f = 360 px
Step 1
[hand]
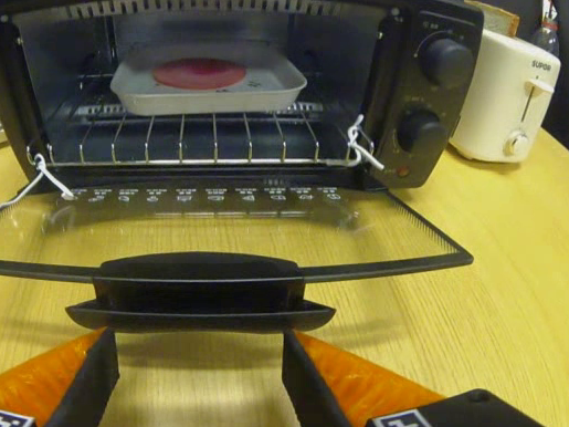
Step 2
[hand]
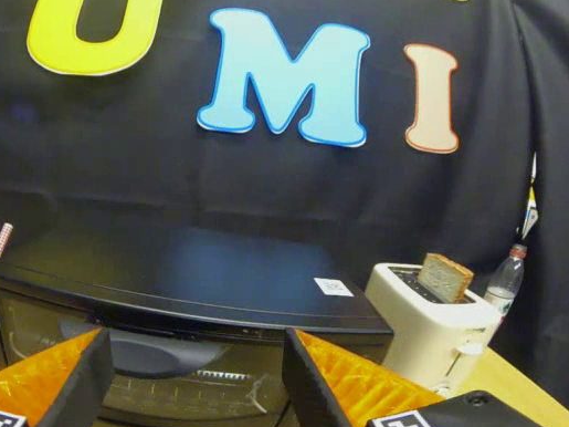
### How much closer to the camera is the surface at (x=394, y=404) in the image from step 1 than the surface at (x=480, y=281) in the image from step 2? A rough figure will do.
78 centimetres

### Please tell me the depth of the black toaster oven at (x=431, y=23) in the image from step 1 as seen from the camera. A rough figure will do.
about 19 centimetres

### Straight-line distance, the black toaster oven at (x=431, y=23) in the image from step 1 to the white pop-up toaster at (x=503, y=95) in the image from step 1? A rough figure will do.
about 18 centimetres

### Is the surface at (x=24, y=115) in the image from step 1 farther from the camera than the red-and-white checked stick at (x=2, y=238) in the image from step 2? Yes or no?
no

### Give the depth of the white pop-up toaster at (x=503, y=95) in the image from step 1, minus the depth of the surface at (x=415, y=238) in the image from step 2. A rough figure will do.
-55 centimetres

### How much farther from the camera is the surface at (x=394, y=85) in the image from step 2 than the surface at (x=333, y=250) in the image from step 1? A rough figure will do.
53 centimetres

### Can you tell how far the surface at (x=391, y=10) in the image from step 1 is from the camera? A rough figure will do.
about 18 centimetres

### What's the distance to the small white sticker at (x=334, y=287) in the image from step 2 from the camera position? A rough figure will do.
about 33 centimetres

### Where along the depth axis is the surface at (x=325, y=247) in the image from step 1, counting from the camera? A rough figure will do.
about 25 centimetres

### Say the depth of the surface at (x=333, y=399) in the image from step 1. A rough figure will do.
about 10 centimetres

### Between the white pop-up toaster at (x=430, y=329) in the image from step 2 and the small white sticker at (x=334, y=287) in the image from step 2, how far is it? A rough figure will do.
about 13 centimetres

